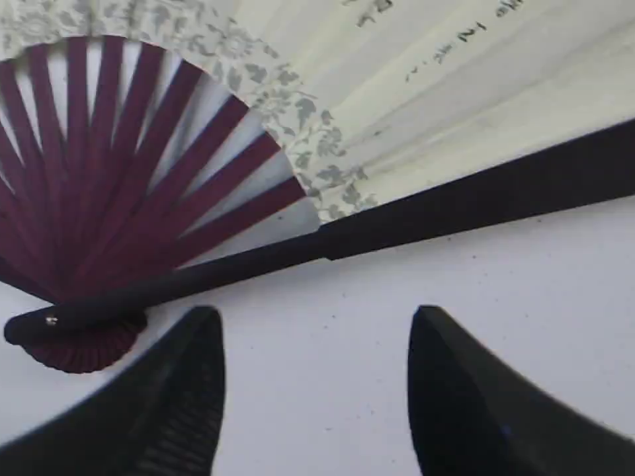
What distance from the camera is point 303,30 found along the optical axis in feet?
0.661

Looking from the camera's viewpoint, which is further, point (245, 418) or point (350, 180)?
point (245, 418)

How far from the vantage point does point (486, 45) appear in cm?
18.8

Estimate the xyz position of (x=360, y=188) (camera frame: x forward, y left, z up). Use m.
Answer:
(0.200, -0.015, 0.017)

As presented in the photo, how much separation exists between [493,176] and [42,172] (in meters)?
0.181

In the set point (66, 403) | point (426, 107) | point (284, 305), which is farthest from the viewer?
point (66, 403)

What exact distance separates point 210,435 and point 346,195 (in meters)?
0.110

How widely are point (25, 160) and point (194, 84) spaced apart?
3.52 inches

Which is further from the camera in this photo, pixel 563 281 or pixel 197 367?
pixel 563 281

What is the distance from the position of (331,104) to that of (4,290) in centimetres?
17.5

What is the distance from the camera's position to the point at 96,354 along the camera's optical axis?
9.49 inches

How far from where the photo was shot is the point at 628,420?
19.8 cm

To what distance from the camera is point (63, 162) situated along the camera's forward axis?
24.4cm

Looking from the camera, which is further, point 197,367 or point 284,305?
point 284,305

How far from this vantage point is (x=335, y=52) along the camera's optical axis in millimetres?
199

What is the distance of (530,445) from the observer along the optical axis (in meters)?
0.069

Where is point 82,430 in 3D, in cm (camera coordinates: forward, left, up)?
(7.3, 2.8, -2.3)

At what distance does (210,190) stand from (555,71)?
122mm

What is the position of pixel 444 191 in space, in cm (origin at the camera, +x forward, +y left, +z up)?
(19.3, -4.1, 1.5)

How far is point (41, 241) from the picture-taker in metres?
0.253

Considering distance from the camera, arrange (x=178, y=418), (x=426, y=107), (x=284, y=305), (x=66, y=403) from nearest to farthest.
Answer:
(x=178, y=418) < (x=426, y=107) < (x=284, y=305) < (x=66, y=403)

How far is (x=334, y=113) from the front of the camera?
0.651 ft

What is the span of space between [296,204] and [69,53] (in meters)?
0.114
